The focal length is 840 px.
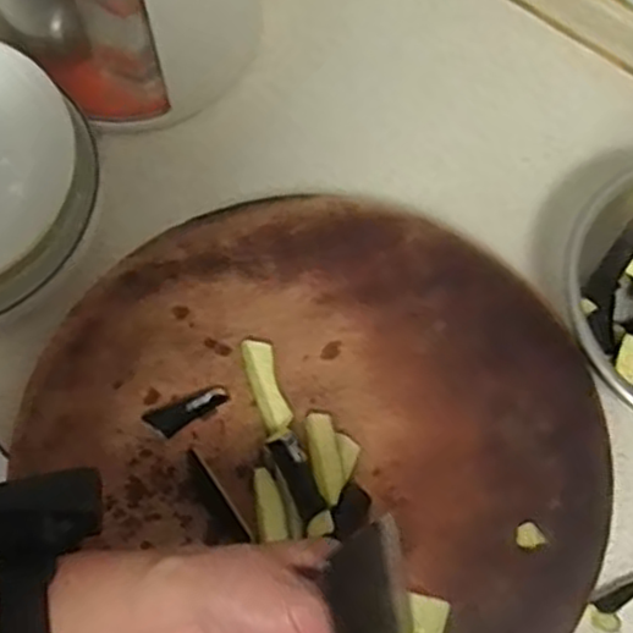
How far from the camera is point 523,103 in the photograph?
696mm

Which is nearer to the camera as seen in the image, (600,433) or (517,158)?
(600,433)

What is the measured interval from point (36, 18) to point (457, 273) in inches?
14.02

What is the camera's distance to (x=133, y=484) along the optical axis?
55.4 cm

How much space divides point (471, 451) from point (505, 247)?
0.569ft

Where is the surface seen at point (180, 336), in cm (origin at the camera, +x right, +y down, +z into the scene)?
(-9.7, 1.4, 59.2)

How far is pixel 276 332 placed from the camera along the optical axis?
0.595m

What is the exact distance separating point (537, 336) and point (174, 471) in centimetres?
26.6

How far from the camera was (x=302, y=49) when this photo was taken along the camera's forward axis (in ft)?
2.337

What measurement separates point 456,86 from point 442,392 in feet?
0.875

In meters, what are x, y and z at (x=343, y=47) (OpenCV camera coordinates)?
(0.022, -0.224, 0.704)

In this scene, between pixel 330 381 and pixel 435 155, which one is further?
pixel 435 155

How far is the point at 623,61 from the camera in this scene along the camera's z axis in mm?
690

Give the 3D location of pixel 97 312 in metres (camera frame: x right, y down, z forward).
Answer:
(-0.158, -0.003, 0.595)

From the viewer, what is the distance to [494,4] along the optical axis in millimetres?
732

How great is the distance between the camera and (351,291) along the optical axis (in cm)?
60.7

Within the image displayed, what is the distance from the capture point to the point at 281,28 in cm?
71.2

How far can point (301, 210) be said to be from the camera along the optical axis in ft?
2.058

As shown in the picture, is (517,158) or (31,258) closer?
(31,258)

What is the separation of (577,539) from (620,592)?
0.199ft

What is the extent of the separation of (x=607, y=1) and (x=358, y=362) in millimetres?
356
